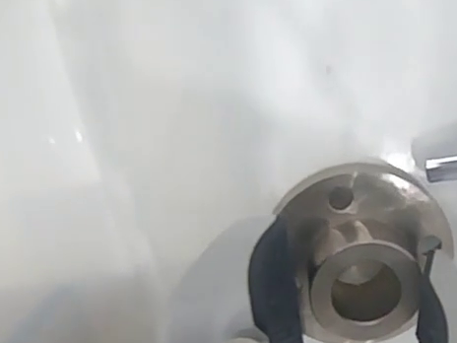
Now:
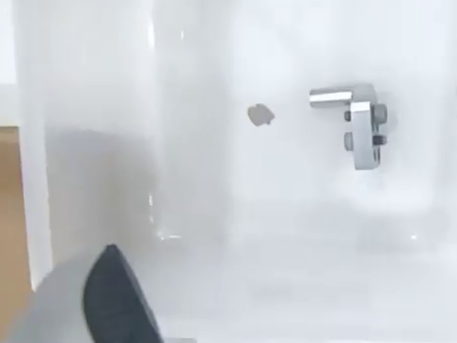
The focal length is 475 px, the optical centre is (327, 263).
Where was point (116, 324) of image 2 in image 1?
on the gripper
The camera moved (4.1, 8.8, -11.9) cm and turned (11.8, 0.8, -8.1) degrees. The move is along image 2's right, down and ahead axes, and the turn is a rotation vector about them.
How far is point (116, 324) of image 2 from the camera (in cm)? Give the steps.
Same point in image 1: it moves with the camera, so can't triangulate
Depth ~ 10.1 cm
